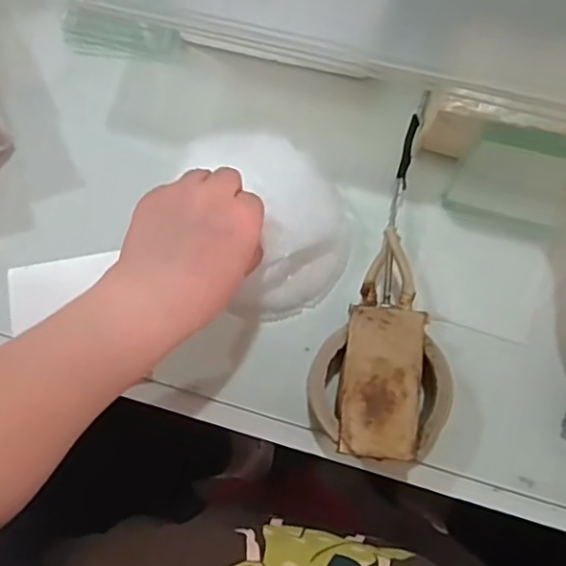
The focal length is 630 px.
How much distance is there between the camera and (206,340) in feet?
1.55

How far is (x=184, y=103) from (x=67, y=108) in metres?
0.10

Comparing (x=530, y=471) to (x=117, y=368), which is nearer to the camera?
(x=117, y=368)

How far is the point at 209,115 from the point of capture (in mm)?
520

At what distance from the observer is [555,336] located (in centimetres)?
47.1

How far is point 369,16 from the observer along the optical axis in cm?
44.7

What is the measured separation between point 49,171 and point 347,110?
0.810ft

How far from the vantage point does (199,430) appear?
65.5 cm

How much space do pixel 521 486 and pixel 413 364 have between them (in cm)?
12.1

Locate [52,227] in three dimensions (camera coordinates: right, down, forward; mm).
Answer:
(-186, -44, 496)

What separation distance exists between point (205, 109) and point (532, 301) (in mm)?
300

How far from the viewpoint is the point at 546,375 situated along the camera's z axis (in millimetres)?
464

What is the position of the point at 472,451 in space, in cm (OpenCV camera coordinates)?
(13.5, 12.1, 45.4)

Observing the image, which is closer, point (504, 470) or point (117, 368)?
point (117, 368)

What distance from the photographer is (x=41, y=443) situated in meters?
0.34

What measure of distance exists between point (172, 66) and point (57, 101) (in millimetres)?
101

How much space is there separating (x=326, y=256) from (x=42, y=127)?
0.26 m

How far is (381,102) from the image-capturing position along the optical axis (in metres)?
0.51

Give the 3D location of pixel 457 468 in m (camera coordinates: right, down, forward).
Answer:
(0.124, 0.133, 0.451)

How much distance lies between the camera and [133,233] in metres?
0.37

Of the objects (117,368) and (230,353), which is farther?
(230,353)
